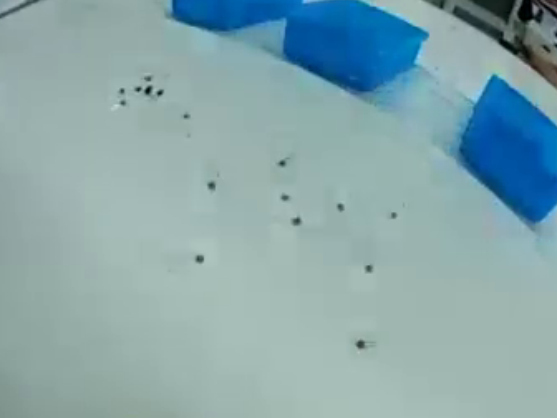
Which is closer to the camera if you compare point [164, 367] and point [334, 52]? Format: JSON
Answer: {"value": "point [164, 367]"}
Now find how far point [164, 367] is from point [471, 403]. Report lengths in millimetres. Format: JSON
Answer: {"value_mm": 180}
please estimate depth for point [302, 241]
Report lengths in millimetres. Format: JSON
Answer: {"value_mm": 210}
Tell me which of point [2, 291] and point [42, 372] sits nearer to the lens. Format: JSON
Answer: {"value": "point [42, 372]"}
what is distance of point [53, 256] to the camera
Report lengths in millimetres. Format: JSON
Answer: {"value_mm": 171}
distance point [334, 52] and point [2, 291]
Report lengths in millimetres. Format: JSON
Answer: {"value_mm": 346}
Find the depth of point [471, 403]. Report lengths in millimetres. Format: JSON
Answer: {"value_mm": 165}
